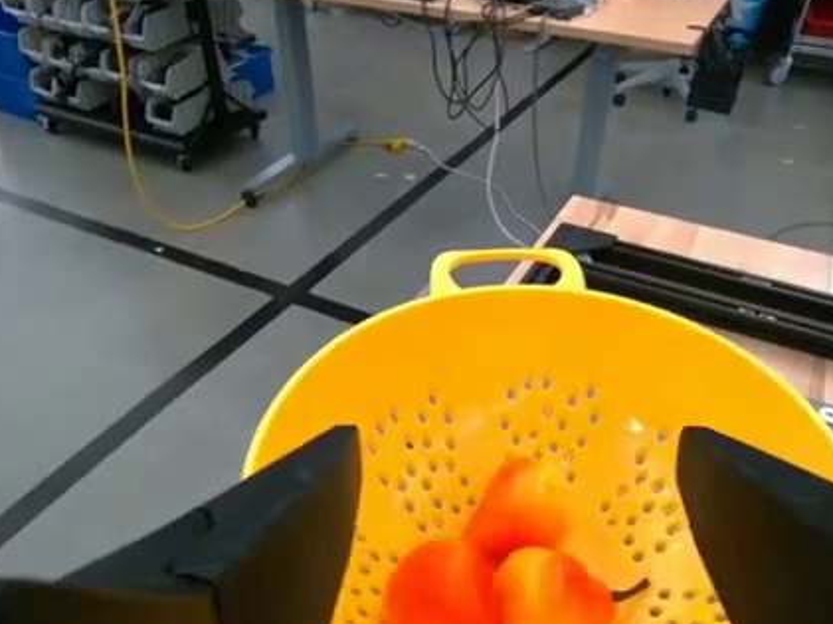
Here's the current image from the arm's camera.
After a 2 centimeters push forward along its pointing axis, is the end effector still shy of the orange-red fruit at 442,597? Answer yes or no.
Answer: yes
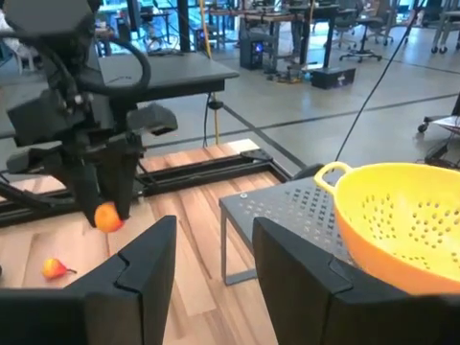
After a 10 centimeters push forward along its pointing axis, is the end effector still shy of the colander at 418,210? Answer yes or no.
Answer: yes
